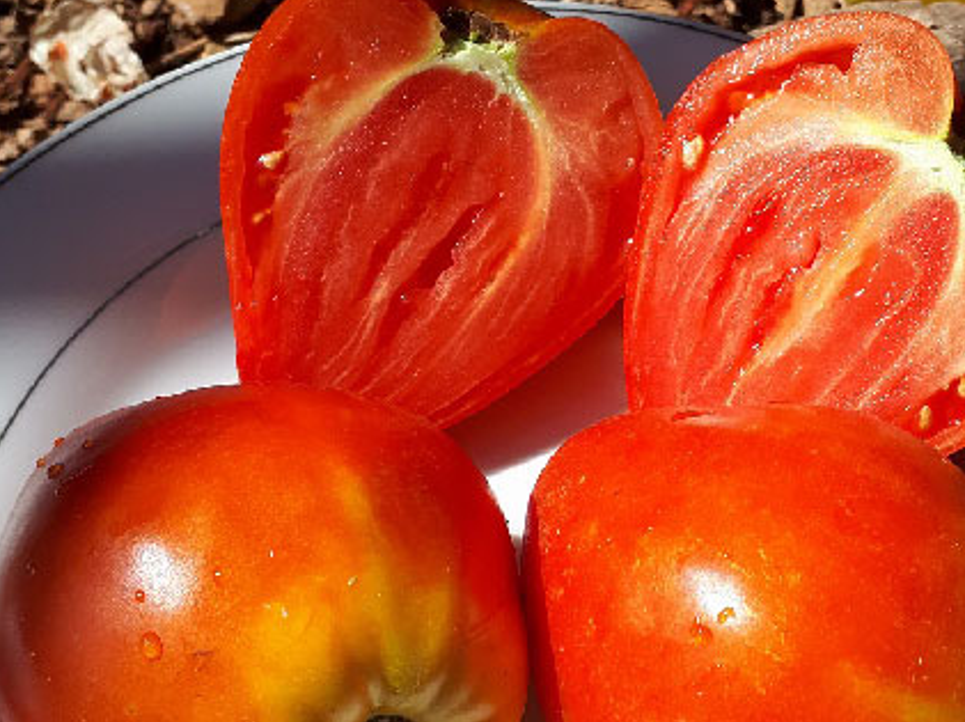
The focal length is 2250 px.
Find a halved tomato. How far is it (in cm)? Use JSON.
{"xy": [427, 189], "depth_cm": 36.5}
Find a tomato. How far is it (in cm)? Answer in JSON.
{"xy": [257, 638], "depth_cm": 28.9}
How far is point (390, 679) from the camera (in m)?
0.29
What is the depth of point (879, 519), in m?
0.30
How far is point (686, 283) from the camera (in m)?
0.36
